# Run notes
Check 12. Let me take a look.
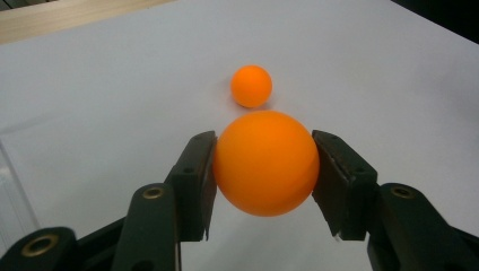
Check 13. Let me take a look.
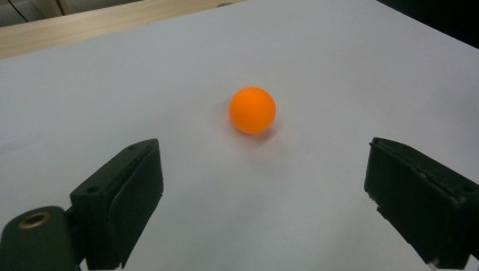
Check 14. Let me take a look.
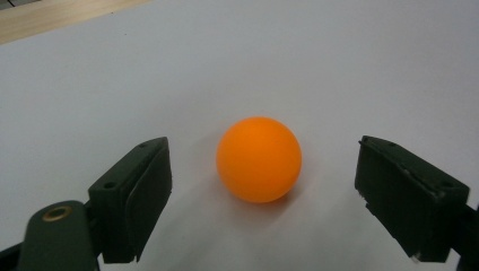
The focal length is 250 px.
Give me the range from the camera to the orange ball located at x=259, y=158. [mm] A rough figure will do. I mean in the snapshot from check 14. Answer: 101 millimetres.
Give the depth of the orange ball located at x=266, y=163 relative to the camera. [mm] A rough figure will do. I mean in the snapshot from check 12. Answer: 68 millimetres.
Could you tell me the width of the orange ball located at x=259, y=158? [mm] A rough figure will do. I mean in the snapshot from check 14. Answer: 37 millimetres.
